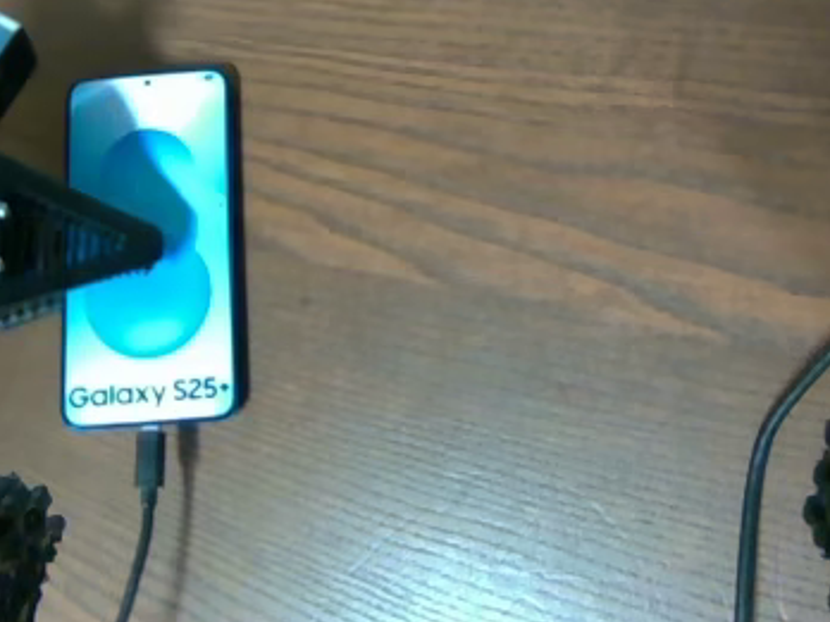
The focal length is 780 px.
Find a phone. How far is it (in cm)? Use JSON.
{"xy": [153, 322], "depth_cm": 33.4}
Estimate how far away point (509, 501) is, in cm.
27.5
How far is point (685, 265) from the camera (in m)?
0.27
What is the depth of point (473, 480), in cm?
28.1
